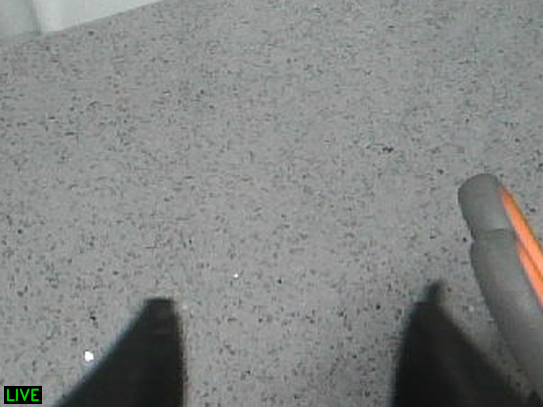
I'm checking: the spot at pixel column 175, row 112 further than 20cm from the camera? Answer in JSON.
{"value": true}
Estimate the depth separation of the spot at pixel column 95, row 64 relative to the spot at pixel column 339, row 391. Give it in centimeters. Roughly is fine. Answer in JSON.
{"value_cm": 11}
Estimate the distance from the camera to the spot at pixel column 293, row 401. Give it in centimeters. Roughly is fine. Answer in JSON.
{"value_cm": 34}
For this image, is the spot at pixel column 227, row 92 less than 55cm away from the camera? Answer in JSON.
{"value": true}
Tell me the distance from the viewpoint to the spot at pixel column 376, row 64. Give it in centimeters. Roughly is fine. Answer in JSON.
{"value_cm": 46}
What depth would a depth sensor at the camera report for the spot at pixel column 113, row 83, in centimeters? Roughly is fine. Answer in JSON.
{"value_cm": 44}
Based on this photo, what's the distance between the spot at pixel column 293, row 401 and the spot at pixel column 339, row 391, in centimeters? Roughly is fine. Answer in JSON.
{"value_cm": 2}
